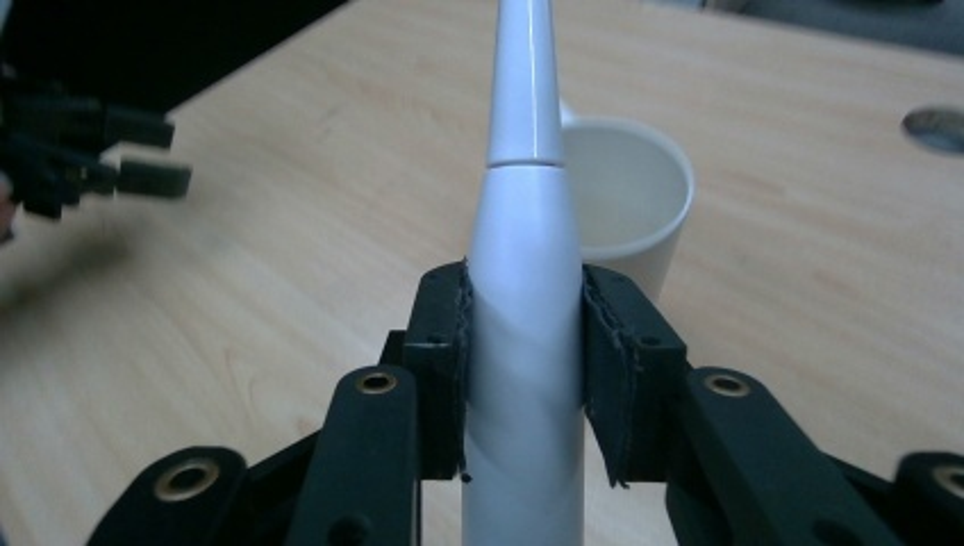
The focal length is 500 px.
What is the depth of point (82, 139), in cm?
32.1
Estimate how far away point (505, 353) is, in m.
0.089
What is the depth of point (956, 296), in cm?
24.8
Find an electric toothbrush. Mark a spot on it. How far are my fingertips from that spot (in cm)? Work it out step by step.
Where the fingertips would meet: at (520, 301), depth ≈ 11.2 cm
Electric toothbrush: at (524, 296), depth ≈ 8.9 cm
Ahead = object depth − fingertip depth = 8.9 − 11.2 = -2.3 cm
Right of the fingertips ≈ -0.1 cm
Down from the fingertips ≈ -0.2 cm
Straight-line distance = √(ahead² + right² + down²) = √((-2.3)² + (-0.1)² + (-0.2)²) = 2.3 cm
